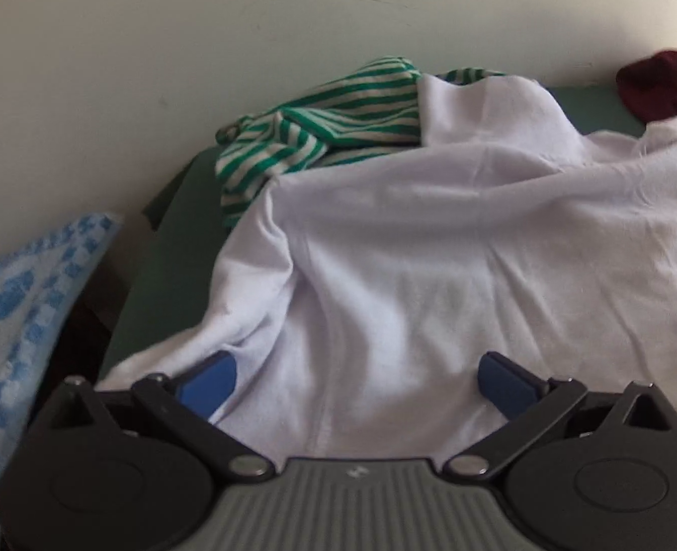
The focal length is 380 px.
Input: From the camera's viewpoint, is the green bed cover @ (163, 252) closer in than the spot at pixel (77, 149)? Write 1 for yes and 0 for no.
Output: 1
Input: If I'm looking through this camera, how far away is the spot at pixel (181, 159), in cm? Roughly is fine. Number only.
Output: 44
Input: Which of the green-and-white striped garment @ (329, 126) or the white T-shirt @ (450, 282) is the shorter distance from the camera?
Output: white T-shirt
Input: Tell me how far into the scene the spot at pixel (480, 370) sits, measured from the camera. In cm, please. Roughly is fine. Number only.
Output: 14
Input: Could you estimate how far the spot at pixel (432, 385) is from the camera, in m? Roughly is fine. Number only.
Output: 0.14
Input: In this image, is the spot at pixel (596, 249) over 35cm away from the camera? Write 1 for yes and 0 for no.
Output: 0
